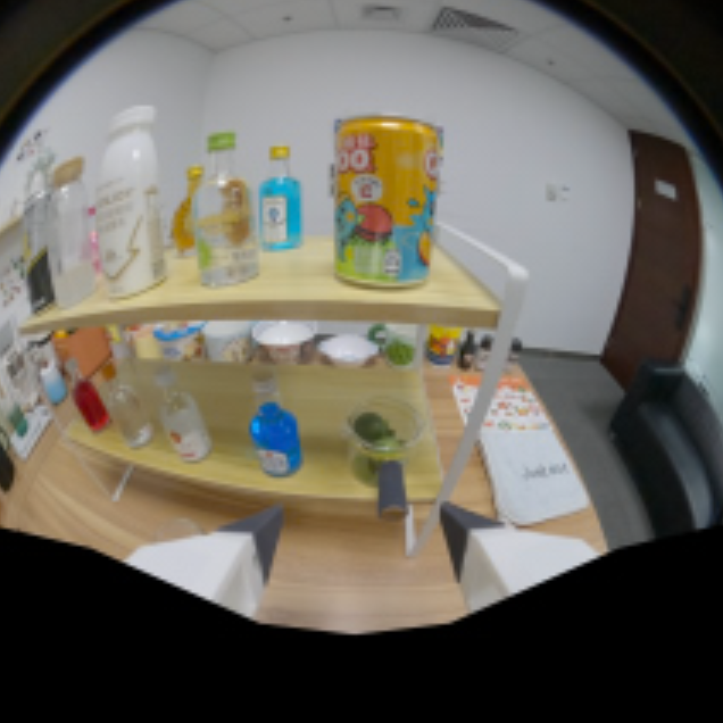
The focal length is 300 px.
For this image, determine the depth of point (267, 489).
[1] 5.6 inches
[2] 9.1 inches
2
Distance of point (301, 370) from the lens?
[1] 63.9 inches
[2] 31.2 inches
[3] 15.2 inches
3
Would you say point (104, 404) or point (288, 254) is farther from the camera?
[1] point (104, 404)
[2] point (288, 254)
1
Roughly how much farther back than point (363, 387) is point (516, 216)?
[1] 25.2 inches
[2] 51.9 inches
2
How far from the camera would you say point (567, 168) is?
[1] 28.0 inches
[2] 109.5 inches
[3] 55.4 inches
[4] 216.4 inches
3
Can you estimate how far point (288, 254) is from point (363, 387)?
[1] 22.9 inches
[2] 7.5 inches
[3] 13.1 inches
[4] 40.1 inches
2
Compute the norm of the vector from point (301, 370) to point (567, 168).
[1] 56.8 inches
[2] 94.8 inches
2
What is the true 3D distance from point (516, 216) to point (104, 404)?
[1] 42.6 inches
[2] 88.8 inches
2
